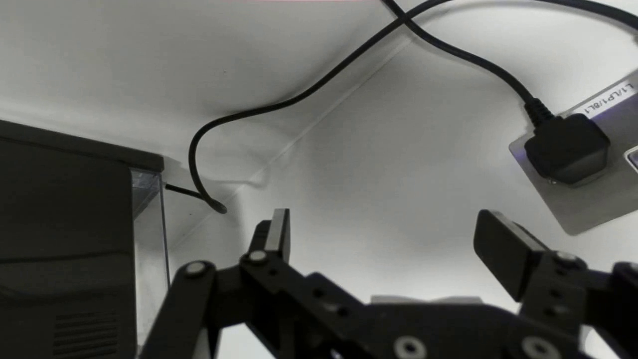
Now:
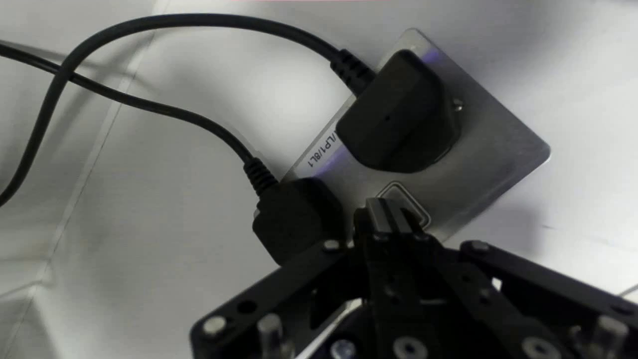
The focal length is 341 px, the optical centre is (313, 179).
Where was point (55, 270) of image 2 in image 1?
[269, 175]
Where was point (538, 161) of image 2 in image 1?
out of view
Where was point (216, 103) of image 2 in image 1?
[497, 60]
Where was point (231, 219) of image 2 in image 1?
[480, 148]
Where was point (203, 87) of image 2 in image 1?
[488, 48]
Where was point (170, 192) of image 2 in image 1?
[420, 124]
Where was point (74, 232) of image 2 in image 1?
[302, 147]
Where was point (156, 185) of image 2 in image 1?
[407, 118]
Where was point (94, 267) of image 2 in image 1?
[313, 175]
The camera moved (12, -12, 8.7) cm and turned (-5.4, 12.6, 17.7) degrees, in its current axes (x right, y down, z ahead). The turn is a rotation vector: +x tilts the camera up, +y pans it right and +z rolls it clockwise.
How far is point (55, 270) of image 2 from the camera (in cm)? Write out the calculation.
Same point in image 1: (269, 175)
Lens distortion: small
Without the rotation = (269, 175) rotated by (5.4, -12.6, -17.7) degrees = (186, 168)
Shift in x = 186 - 55 = 131 px
Pixels from centre = 186 - 313 = -127 px
Depth = (focal length * move right - pixels from centre * move ahead) / shift = (341 * 12 - (-127) * 8.7) / 131 = (4092 - (-1104.9)) / 131 = 5196.9 / 131 = 39.7 cm
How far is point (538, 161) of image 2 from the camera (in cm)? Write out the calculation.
Same point in image 1: out of view, so can't triangulate
Estimated depth ~ 14.4 cm
